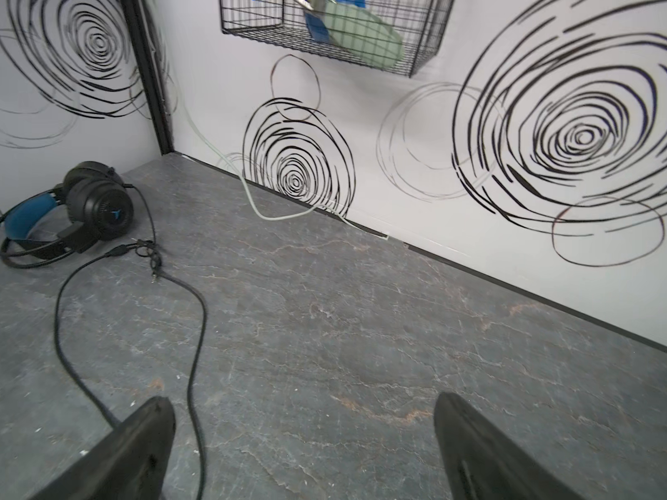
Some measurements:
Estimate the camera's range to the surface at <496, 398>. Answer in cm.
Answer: 38.8 cm
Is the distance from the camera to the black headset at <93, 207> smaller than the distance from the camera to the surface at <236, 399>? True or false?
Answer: false
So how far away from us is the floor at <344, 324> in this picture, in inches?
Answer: 17.0 in
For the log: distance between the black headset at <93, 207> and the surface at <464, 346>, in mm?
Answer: 619 mm
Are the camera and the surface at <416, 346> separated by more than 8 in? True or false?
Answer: true
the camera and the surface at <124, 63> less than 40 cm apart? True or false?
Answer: false
